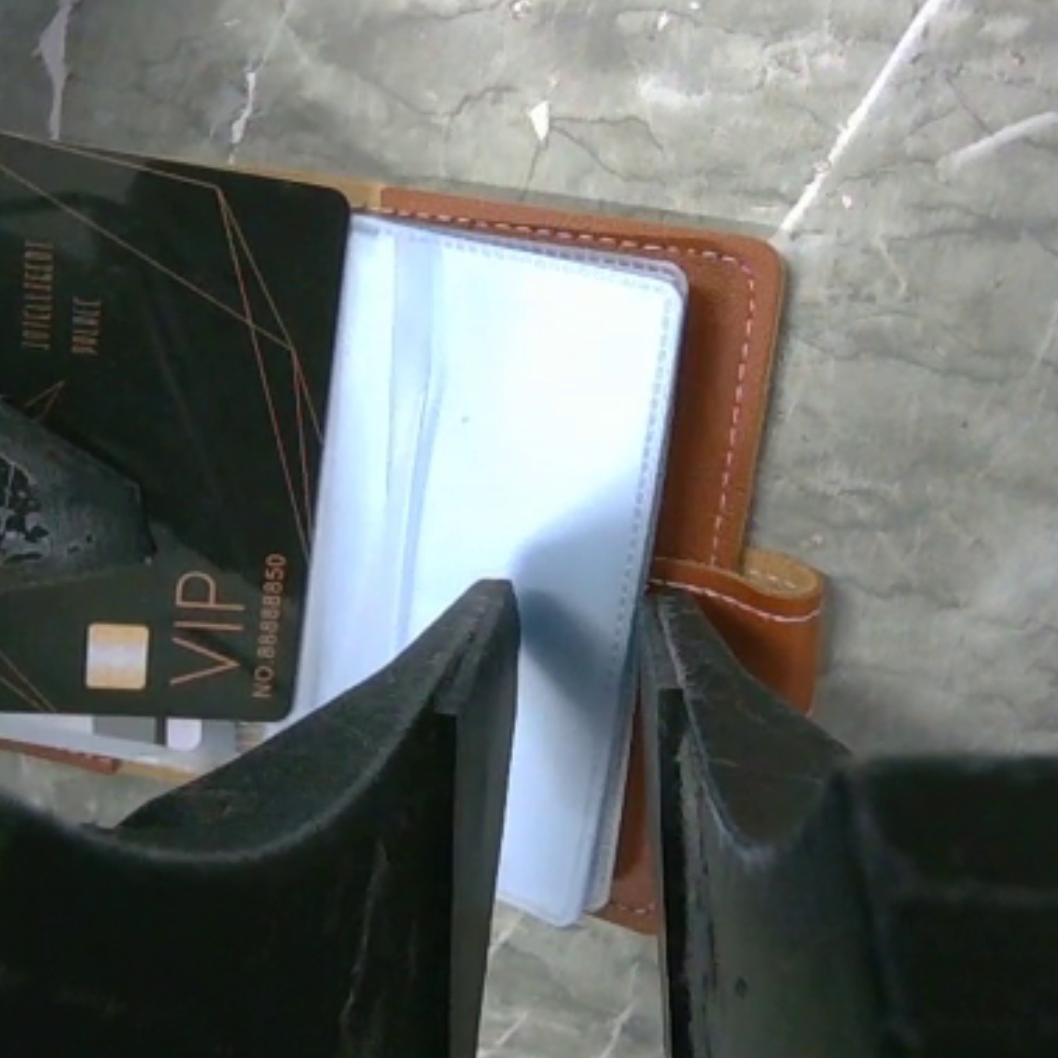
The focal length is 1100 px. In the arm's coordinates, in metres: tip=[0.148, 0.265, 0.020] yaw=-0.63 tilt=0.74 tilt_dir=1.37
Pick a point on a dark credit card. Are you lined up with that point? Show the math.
Dark credit card: at (146, 303)
Spot straight below the gripper: (599, 598)
Gap right in the picture ≈ -0.060 m
Gap up in the picture ≈ 0.040 m
Picture right, in the arm's axes = (cos(yaw), sin(yaw)) = (cos(-0.63), sin(-0.63)) = (0.808, -0.589)
Picture up, in the arm's axes = (-sin(yaw), cos(yaw)) = (0.589, 0.808)
Move = gap right × picture right + gap up × picture up = -0.060 × (0.808, -0.589) + 0.040 × (0.589, 0.808) = (-0.025, 0.068) m
Target = tip + move = (0.148, 0.265) + (-0.025, 0.068) = (0.123, 0.333) m
Distance to move = √((-0.025)² + 0.068²) = 0.072 m
Lined up (within 0.02 m)? 0.072 ≥ 0.02, so no
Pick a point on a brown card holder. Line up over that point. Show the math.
Brown card holder: at (762, 597)
Spot straight below the gripper: (599, 598)
Gap right in the picture ≈ 0.022 m
Gap up in the picture ≈ 0.002 m
Picture right, in the arm's axes = (cos(yaw), sin(yaw)) = (cos(-0.63), sin(-0.63)) = (0.808, -0.589)
Picture up, in the arm's axes = (-sin(yaw), cos(yaw)) = (0.589, 0.808)
Move = gap right × picture right + gap up × picture up = 0.022 × (0.808, -0.589) + 0.002 × (0.589, 0.808) = (0.019, -0.011) m
Target = tip + move = (0.148, 0.265) + (0.019, -0.011) = (0.167, 0.254) m
Distance to move = √(0.019² + (-0.011)²) = 0.022 m
Lined up before the move (within 0.02 m)? 0.022 ≥ 0.02, so no
